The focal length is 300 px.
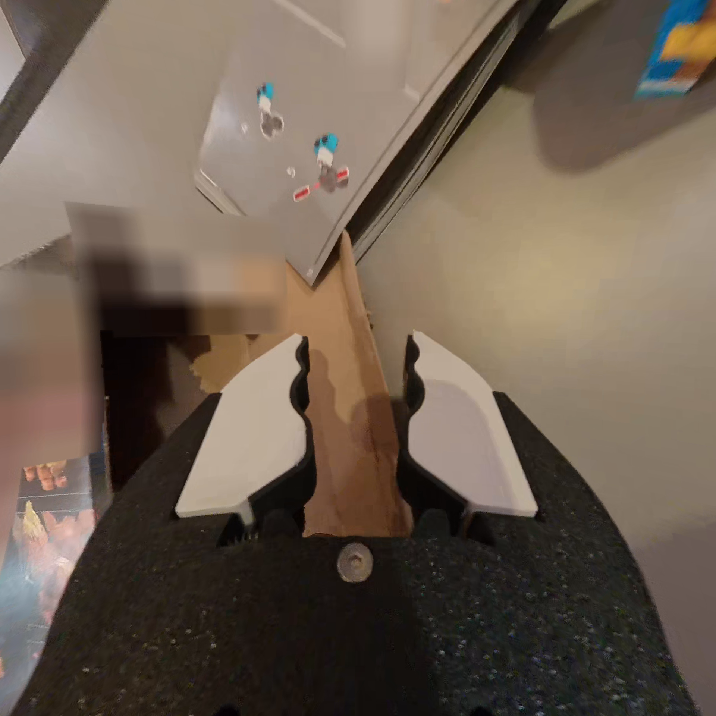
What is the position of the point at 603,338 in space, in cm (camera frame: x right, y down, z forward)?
(10.4, -0.8, 12.8)

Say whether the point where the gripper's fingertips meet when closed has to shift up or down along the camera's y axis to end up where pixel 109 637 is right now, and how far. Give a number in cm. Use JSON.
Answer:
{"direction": "down", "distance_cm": 4.9}

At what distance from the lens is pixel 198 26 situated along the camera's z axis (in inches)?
7.80

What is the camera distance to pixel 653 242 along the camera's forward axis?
0.401 feet

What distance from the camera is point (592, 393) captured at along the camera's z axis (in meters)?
0.13

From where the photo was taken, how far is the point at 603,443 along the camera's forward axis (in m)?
0.13

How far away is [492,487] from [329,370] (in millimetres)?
115

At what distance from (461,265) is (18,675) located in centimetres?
27.4

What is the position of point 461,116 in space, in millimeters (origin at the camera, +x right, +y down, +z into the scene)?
(47, -110, 136)

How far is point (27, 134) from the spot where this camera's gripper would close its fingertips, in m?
0.36

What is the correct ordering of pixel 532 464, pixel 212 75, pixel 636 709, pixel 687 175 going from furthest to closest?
pixel 212 75
pixel 687 175
pixel 532 464
pixel 636 709

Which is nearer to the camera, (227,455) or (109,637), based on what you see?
(109,637)

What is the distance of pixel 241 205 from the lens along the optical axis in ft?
0.60

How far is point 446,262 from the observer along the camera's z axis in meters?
0.15

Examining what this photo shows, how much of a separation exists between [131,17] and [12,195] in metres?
0.18

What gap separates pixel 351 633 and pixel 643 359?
0.15 m

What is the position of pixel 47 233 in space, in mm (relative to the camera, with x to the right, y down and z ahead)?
(-260, -104, 252)

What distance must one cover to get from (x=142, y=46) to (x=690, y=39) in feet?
1.02

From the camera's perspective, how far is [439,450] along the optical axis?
7.4 centimetres

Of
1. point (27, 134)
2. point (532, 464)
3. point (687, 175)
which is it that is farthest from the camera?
point (27, 134)

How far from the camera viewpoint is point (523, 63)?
0.451ft

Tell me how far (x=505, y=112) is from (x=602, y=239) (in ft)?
0.24

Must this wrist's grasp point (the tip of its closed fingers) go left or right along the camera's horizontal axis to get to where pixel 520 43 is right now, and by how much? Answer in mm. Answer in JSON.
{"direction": "right", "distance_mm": 75}

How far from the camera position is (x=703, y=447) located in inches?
4.61

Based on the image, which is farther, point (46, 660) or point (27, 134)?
point (27, 134)

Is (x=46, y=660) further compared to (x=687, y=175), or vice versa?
(x=687, y=175)

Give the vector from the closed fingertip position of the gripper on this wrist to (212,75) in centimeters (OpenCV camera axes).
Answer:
(-9.4, -17.4, 5.1)
